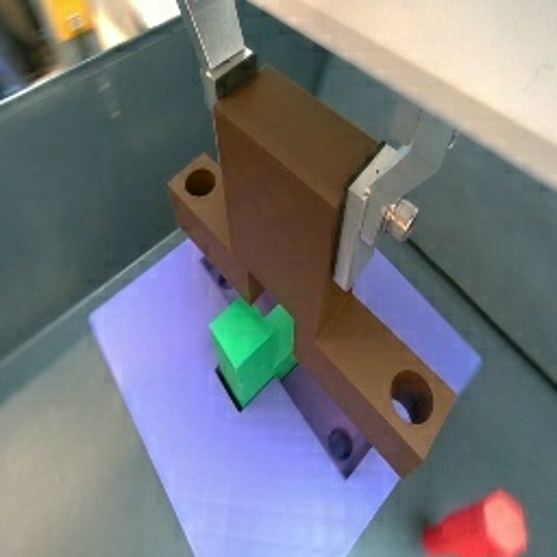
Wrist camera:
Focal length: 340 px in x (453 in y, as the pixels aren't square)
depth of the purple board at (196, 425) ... 24.5 centimetres
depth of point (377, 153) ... 11.9 centimetres
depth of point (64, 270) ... 32.6 centimetres
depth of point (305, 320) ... 16.1 centimetres
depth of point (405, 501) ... 27.2 centimetres
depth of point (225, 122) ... 12.9 centimetres
